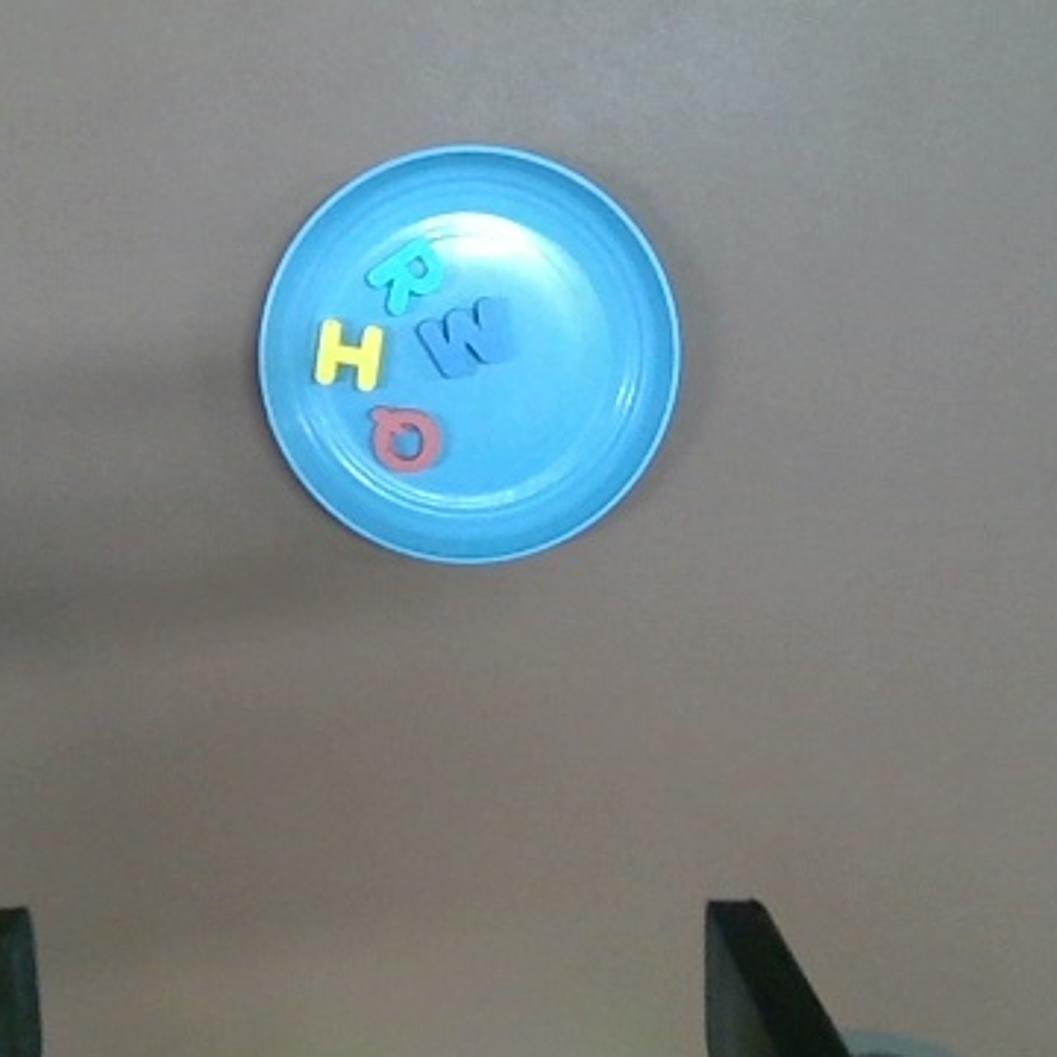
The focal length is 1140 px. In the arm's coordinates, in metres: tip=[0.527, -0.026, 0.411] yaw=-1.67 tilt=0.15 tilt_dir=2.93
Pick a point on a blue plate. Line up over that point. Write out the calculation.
Blue plate: pixel (606, 430)
Where the gripper would land: (432, 414)
Offset right in the picture ≈ 0.084 m
Offset up in the picture ≈ -0.008 m
Picture right, in the arm's axes = (cos(yaw), sin(yaw)) = (cos(-1.67), sin(-1.67)) = (-0.099, -0.995)
Picture up, in the arm's axes = (-sin(yaw), cos(yaw)) = (0.995, -0.099)
Move = offset right × picture right + offset up × picture up = 0.084 × (-0.099, -0.995) + (-0.008) × (0.995, -0.099) = (-0.016, -0.083) m
New position = tip + move = (0.527, -0.026) + (-0.016, -0.083) = (0.511, -0.109) m
Distance to move = √((-0.016)² + (-0.083)²) = 0.085 m
Already lined up (within 0.02 m)? 0.085 ≥ 0.02, so no
